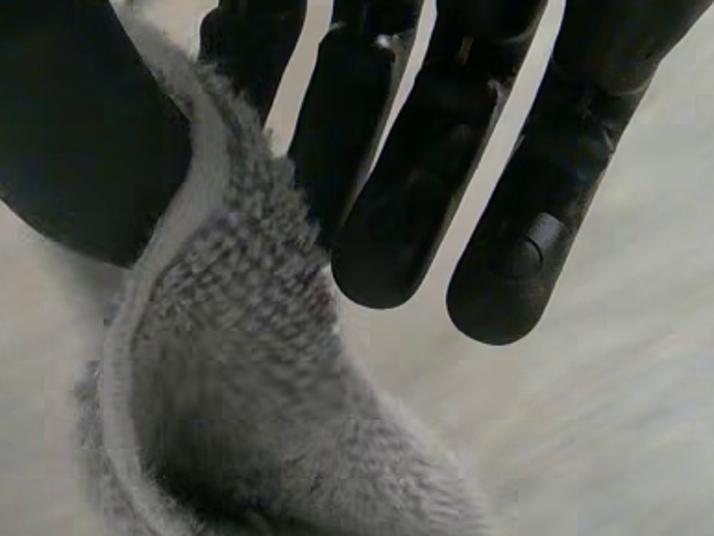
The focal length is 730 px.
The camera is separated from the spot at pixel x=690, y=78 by 745 millimetres.
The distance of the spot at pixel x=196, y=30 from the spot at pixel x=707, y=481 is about 710 millimetres.
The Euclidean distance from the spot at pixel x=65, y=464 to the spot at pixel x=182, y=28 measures 534 millimetres.
